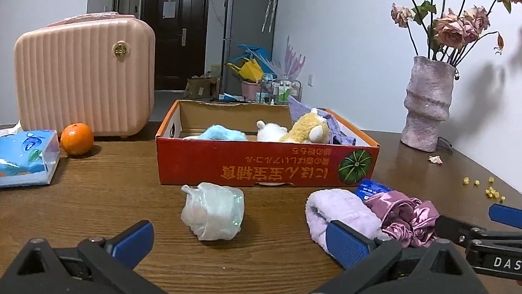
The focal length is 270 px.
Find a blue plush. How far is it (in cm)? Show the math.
Position in the image: (216, 132)
Edge pixels: (204, 132), (243, 133)
Size in pixels = sqrt((243 - 204)^2 + (133 - 132)^2) = 39 px
True size: about 5.2 cm
Depth = focal length * true size / size in pixels = 270 * 5.2 / 39 = 36.0 cm
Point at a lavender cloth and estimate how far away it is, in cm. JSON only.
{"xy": [299, 109], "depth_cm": 43.4}
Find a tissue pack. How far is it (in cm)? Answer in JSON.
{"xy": [24, 158], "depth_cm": 29.5}
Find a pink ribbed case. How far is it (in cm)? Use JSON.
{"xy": [72, 76], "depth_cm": 42.0}
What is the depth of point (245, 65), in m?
2.598
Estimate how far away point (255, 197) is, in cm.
35.5
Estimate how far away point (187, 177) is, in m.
0.361
